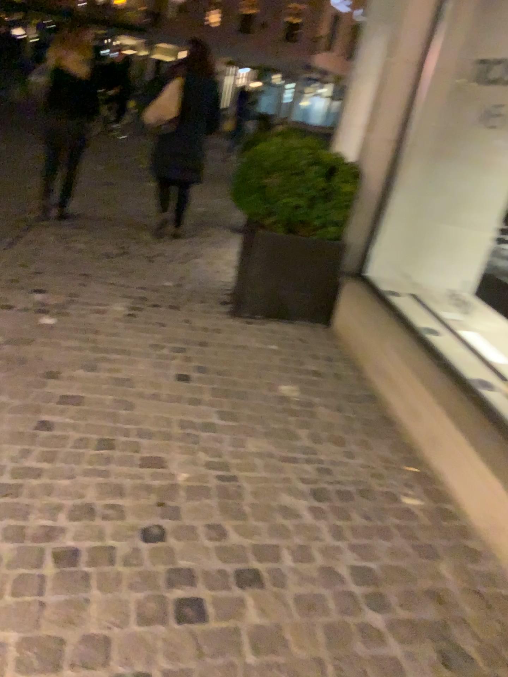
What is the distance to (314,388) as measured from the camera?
288 cm

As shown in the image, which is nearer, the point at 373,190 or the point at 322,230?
the point at 322,230

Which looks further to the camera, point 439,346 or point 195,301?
point 195,301

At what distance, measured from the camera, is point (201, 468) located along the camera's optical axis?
2.06 metres

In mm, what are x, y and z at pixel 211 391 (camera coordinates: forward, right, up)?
(2645, -197, -287)

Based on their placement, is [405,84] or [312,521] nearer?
[312,521]

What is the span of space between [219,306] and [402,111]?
67.8 inches

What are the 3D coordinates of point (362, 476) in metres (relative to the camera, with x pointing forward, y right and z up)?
(2.21, 0.43, -0.58)

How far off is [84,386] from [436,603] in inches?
63.5

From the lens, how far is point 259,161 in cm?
349

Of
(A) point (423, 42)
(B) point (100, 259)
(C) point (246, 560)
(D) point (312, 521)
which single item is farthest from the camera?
(B) point (100, 259)

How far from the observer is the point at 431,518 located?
2037 millimetres

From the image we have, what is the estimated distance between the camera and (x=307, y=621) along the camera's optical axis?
1.50 metres

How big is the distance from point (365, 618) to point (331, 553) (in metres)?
0.25

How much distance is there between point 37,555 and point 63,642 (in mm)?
301

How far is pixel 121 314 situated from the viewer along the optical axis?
10.8 ft

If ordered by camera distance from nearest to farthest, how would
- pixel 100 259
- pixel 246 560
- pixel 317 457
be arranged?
1. pixel 246 560
2. pixel 317 457
3. pixel 100 259

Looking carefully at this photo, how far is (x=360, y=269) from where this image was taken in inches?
155

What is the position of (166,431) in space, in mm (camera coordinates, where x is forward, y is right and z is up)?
(2250, -349, -404)

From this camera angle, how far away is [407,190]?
12.4 feet

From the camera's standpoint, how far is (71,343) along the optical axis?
2.81 m

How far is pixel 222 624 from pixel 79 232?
4.06 m

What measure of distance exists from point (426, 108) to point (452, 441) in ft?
7.64
